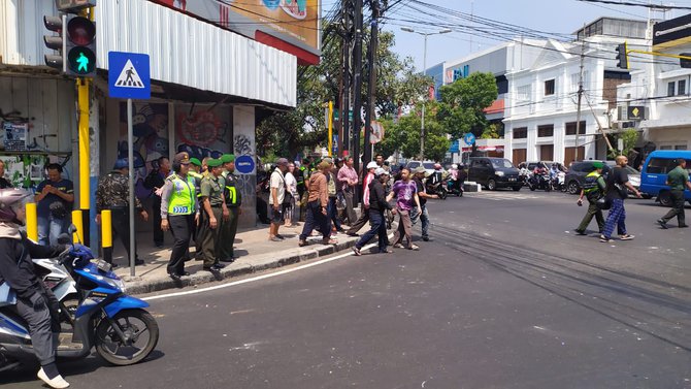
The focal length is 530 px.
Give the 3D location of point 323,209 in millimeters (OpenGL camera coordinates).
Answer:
(-422, -295, -10039)

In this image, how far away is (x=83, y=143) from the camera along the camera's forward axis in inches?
301

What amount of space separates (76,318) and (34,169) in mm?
5527

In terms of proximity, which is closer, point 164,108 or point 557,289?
point 557,289

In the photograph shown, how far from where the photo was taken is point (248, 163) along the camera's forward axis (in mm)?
12250

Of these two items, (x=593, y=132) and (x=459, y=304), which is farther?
(x=593, y=132)

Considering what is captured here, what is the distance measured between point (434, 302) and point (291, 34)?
13.0 m

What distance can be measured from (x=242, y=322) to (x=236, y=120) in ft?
24.8

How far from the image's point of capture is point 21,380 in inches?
166

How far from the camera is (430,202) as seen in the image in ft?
69.8

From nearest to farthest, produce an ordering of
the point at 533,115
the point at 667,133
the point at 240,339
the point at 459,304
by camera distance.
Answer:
the point at 240,339 → the point at 459,304 → the point at 667,133 → the point at 533,115

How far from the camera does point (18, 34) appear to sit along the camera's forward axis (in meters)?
7.41

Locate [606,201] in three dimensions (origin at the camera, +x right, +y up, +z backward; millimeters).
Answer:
(5458, -151, -11000)

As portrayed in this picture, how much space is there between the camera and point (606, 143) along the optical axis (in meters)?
37.9

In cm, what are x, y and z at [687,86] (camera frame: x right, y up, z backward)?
(2113, 669, -3256)

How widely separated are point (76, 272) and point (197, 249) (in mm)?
4442

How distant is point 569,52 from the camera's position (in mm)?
42000

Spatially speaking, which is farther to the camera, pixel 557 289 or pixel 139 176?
pixel 139 176

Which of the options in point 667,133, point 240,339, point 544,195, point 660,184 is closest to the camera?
point 240,339

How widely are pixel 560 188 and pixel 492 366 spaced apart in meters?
27.0

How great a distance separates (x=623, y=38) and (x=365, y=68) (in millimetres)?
29521

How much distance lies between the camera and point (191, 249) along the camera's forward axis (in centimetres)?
988

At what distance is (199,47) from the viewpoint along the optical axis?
9.80 meters
